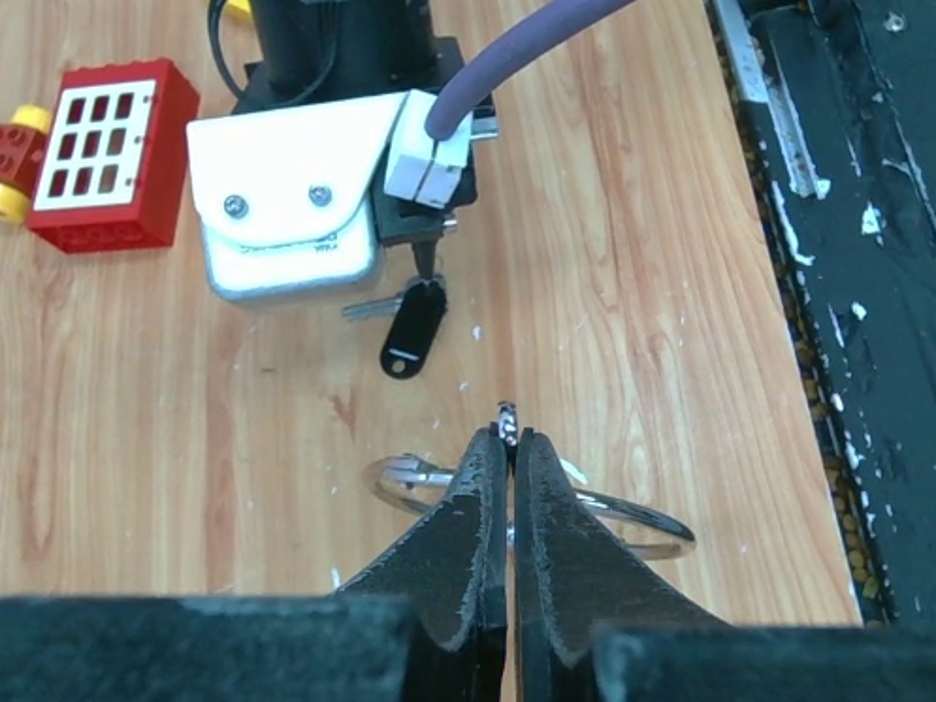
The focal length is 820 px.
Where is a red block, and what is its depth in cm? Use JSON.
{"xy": [110, 187], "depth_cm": 40.4}
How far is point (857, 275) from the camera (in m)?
0.358
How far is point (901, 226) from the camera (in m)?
0.361
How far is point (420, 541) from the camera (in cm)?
9.6
